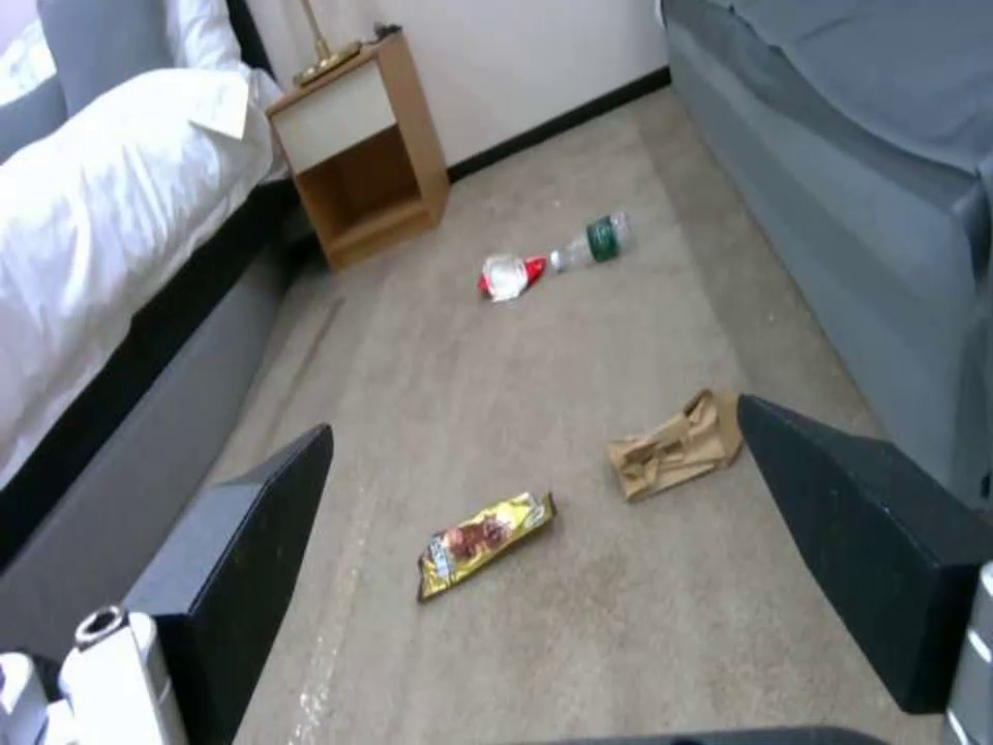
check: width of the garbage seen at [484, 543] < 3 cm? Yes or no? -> No.
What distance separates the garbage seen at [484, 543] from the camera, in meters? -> ~0.699 m.
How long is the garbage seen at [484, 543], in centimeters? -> ~20.2 cm.
